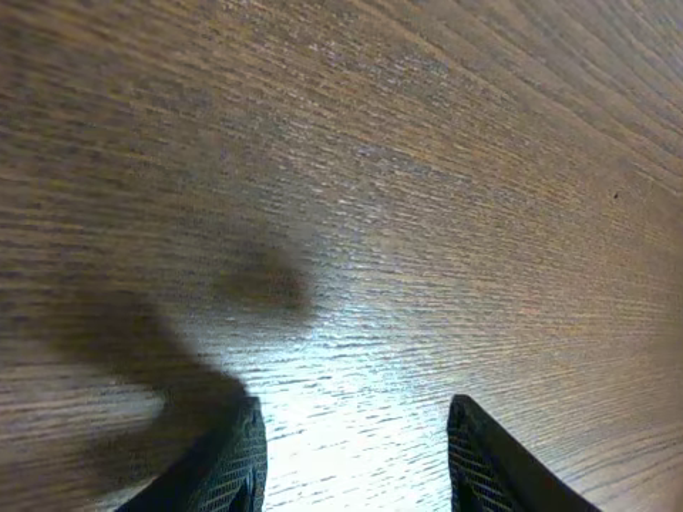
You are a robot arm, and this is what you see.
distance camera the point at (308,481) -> Roughly 11.4 centimetres.
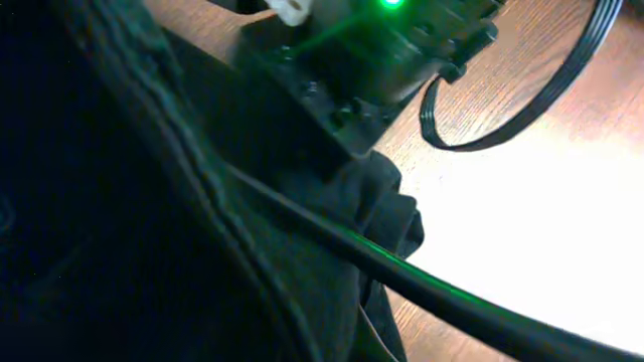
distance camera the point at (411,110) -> Roughly 25.7 centimetres.
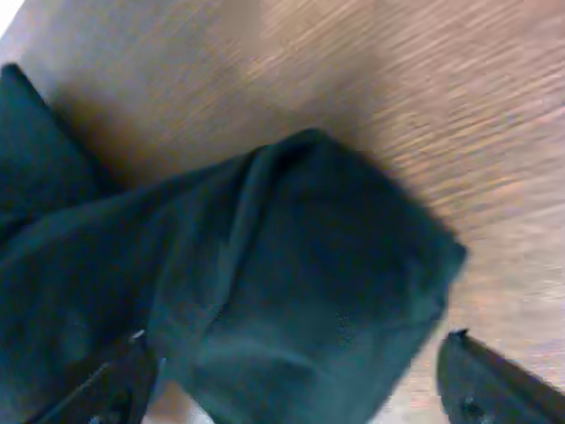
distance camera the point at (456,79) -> Roughly 14.3 centimetres.
